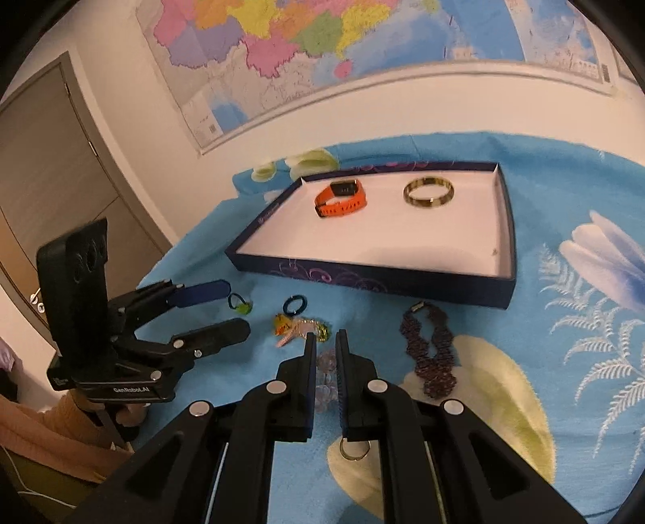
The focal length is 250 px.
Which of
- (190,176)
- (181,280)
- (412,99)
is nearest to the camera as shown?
(412,99)

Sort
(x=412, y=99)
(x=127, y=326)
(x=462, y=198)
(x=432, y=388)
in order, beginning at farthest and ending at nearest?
(x=412, y=99) > (x=462, y=198) > (x=127, y=326) > (x=432, y=388)

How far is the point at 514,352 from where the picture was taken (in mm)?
116

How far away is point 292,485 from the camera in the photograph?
0.112m

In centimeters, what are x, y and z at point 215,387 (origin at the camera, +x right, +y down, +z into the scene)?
(-9.5, 9.5, 18.7)

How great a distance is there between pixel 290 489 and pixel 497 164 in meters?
0.356

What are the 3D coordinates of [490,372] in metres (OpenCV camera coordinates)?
(0.100, 0.056, 0.117)

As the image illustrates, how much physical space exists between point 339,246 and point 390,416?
0.684 feet

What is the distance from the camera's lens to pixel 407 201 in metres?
0.265

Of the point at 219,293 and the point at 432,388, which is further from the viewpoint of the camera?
the point at 219,293

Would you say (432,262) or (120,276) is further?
(120,276)

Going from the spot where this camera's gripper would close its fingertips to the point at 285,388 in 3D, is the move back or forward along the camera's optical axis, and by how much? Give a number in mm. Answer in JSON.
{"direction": "back", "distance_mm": 52}

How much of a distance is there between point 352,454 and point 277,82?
530 millimetres

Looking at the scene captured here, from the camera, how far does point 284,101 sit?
378 millimetres

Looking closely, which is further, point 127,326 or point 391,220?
point 391,220

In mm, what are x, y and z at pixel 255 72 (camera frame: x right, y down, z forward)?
(-133, -400, 341)

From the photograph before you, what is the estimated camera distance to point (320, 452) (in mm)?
124

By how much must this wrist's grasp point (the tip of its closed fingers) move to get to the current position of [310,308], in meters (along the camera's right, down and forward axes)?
(-0.013, -0.011, 0.084)

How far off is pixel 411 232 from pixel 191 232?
1.588ft

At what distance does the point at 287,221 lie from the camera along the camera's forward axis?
34.4 cm

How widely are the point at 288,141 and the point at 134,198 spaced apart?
3.654 ft

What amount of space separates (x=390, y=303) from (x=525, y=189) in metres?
0.226

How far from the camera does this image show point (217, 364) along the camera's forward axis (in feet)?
0.675

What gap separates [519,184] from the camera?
215 millimetres

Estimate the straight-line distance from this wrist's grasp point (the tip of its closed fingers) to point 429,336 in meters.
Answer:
0.073

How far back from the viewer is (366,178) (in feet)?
1.058

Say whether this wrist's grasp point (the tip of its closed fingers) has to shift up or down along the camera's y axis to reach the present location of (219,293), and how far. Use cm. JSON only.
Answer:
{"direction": "up", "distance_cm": 2.3}
